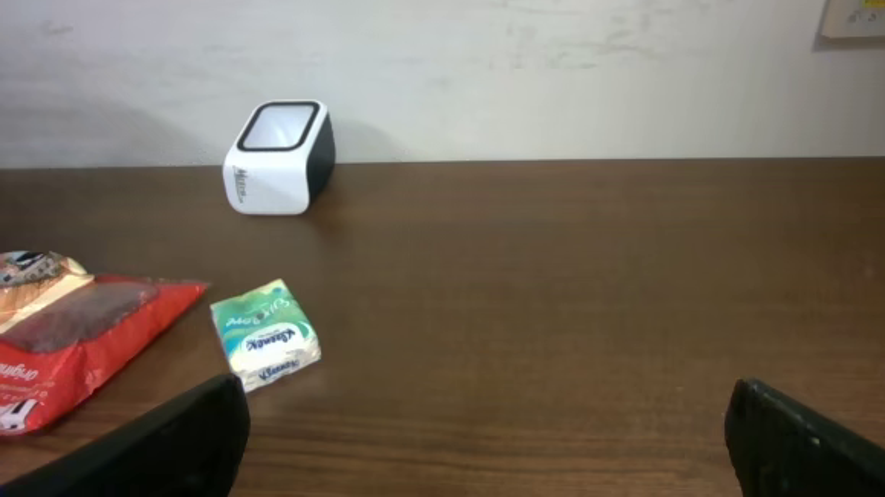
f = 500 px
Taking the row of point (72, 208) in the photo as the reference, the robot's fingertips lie below it.
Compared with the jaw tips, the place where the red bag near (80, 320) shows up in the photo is higher.
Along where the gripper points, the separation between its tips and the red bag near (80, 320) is 200 mm.
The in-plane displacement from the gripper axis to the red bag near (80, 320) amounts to 275 mm left and 129 mm down.
